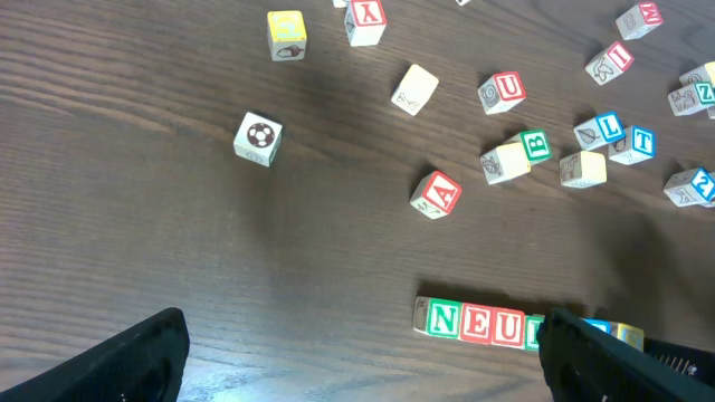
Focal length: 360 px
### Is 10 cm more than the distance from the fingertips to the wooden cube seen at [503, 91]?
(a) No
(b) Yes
(a) No

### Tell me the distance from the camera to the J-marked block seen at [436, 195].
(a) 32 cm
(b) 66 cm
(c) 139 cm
(a) 32 cm

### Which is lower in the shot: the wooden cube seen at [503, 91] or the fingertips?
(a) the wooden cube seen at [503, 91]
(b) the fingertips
(b) the fingertips

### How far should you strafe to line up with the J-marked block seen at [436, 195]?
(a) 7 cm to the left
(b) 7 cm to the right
(b) 7 cm to the right

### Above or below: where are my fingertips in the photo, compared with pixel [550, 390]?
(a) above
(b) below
(a) above

